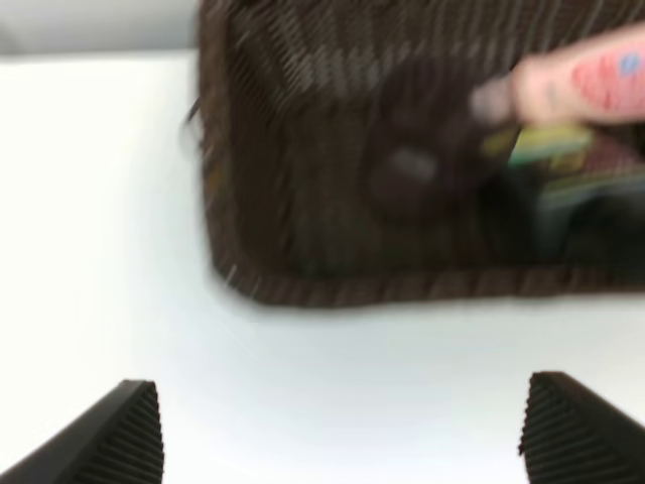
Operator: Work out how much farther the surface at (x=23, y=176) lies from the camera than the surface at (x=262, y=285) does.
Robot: 4.5 in
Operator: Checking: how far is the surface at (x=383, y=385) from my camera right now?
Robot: 13.4 in
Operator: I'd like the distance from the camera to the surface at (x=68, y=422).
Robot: 13.1 in
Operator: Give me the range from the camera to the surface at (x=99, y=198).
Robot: 14.4 in
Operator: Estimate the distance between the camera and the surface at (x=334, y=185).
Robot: 14.9 in
